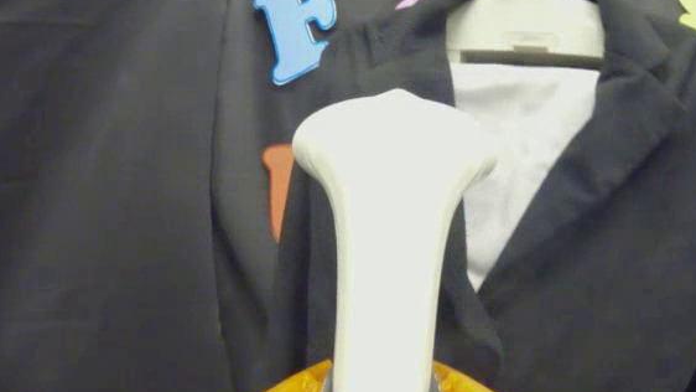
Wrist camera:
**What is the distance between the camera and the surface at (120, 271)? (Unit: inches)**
Around 30.1 inches

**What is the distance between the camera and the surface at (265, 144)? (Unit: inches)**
Around 35.2 inches

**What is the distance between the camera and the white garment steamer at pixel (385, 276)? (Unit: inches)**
Around 5.1 inches

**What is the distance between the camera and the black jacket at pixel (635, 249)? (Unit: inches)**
Around 8.2 inches

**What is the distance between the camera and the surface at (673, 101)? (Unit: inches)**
Around 7.5 inches

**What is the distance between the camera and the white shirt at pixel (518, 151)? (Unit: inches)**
Around 10.2 inches

